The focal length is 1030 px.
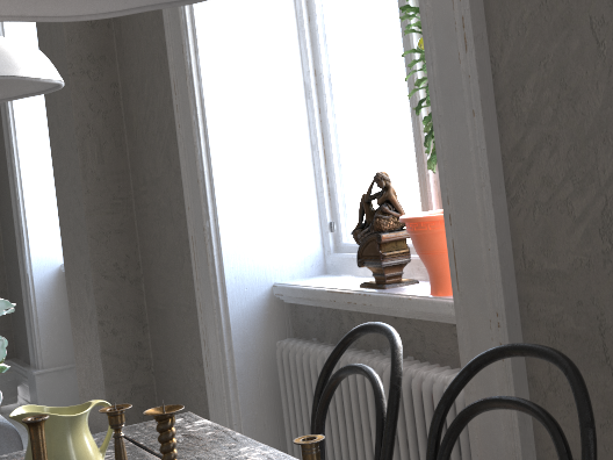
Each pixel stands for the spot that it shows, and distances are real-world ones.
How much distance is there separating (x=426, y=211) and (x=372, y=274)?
12.7 inches

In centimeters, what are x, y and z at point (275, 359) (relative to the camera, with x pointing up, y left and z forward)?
(-43, 10, 346)

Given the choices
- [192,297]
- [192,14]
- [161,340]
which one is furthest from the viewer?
[161,340]

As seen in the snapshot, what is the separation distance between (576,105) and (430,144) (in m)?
0.88

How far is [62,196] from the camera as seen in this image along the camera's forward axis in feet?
14.5

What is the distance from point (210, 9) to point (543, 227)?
1.81 meters

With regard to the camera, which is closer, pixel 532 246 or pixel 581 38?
pixel 581 38

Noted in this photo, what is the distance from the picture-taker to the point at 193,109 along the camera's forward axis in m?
3.39

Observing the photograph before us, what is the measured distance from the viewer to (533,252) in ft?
6.30

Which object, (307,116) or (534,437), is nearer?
(534,437)

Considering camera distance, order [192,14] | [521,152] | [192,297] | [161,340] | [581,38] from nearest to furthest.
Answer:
[581,38], [521,152], [192,14], [192,297], [161,340]

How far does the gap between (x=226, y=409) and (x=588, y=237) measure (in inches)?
75.2

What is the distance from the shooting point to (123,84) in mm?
4131

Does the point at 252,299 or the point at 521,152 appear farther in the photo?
the point at 252,299

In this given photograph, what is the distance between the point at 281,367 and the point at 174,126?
94 cm

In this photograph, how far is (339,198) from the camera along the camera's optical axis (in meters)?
3.48

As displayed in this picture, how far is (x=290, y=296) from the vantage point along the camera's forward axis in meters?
3.34

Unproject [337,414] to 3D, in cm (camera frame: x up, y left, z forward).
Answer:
(-55, -9, 311)

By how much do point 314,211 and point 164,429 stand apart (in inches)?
72.6

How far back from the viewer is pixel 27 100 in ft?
20.2

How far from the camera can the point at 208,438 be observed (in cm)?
218

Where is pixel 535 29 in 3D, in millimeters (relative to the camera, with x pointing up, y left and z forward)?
(363, -416, 1824)

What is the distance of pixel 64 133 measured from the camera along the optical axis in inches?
167
